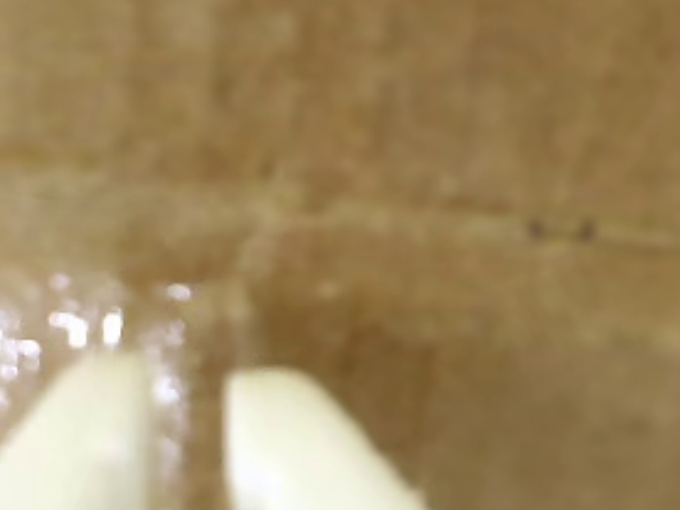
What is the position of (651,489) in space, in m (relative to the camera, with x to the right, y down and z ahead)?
(0.012, 0.009, 0.081)

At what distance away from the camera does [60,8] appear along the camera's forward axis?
0.248 ft

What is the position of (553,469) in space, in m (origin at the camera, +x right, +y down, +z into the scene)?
(0.008, 0.008, 0.081)

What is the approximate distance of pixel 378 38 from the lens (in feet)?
0.249

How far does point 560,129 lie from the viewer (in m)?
0.077

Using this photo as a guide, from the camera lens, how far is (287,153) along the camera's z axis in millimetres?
77

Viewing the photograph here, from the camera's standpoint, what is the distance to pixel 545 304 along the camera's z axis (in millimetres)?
79

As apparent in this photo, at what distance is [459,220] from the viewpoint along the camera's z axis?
0.078 m

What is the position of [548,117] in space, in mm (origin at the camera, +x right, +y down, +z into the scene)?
(8, -5, 77)

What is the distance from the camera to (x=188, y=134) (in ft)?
0.252

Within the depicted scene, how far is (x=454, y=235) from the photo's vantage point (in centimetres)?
7.8

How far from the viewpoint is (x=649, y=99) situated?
3.03 inches
